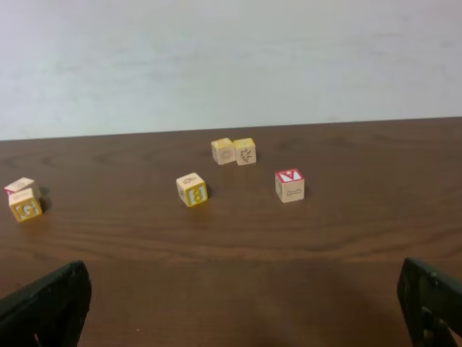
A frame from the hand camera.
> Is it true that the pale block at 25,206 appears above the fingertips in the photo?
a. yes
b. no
a. yes
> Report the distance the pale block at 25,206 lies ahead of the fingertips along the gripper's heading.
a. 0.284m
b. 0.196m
a. 0.284m
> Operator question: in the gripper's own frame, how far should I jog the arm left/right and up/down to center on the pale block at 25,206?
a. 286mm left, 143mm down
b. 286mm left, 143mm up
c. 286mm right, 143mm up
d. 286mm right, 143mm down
a. 286mm left, 143mm down
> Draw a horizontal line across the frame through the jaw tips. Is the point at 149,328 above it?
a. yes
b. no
b. no
